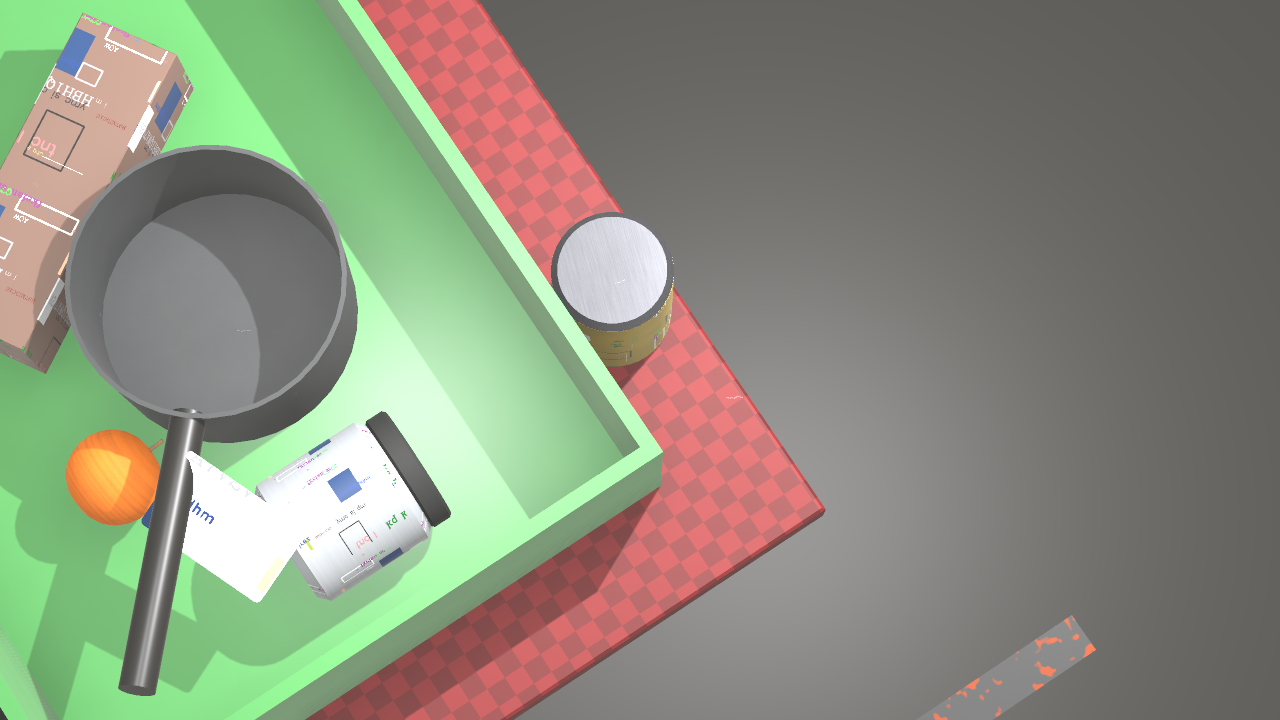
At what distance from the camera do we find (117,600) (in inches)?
67.06

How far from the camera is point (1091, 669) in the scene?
238.2 centimetres

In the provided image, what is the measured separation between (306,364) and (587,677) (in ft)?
2.368

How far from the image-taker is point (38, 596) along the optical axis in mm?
1704

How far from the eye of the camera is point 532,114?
1774 mm

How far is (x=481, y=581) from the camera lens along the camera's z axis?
5.336ft

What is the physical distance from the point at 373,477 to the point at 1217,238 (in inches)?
42.78

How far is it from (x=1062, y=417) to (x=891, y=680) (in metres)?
0.281

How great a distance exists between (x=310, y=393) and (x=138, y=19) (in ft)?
0.948

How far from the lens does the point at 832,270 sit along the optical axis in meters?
2.456

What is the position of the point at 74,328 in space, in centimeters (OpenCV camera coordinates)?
(-33.9, -1.9, 164.2)

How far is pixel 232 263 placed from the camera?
5.725 ft

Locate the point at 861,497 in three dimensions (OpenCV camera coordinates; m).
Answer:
(0.195, 0.121, 2.413)

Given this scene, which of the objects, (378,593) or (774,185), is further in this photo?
(774,185)

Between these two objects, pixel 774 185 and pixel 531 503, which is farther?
pixel 774 185

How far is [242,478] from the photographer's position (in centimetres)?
172.0
